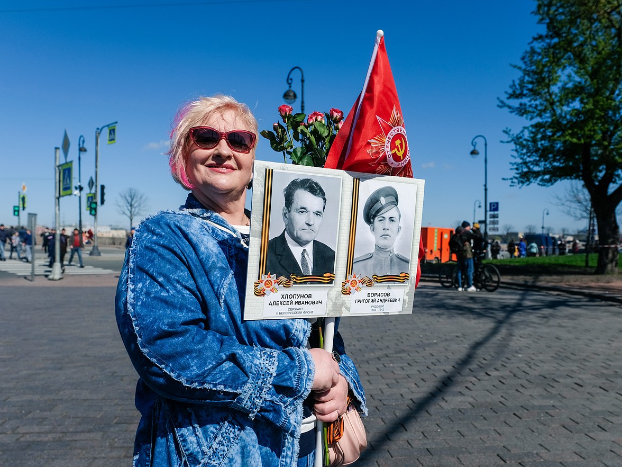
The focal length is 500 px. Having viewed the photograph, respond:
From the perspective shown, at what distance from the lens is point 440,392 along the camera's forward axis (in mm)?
4878

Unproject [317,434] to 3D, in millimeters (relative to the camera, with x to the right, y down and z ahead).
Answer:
(21, 638, 1583)

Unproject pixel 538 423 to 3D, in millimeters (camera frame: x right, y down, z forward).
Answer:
(1860, 1556, 4082)

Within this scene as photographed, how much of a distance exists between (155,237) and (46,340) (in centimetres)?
676

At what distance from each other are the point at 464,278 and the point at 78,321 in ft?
33.0

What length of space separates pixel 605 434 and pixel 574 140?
48.4 ft

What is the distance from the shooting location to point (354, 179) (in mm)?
1490

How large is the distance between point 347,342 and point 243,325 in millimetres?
5913

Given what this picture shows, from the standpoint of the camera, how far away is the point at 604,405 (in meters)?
4.53

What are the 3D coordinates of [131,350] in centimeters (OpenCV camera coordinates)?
(-47, 30, 129)

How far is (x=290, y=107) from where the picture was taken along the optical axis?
1768 mm

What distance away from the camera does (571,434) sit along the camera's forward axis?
12.7 ft

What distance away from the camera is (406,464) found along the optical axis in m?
3.36

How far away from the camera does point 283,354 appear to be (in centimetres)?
138

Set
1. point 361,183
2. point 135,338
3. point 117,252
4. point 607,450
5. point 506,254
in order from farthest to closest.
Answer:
1. point 506,254
2. point 117,252
3. point 607,450
4. point 361,183
5. point 135,338

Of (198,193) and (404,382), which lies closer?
(198,193)

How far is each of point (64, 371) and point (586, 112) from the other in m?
17.2

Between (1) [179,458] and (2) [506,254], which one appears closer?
(1) [179,458]

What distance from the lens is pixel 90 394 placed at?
470cm

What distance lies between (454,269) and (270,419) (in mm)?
14126

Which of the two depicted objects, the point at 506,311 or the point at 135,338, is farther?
the point at 506,311

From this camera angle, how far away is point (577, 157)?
1802 centimetres

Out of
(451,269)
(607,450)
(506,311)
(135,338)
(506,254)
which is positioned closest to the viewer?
(135,338)
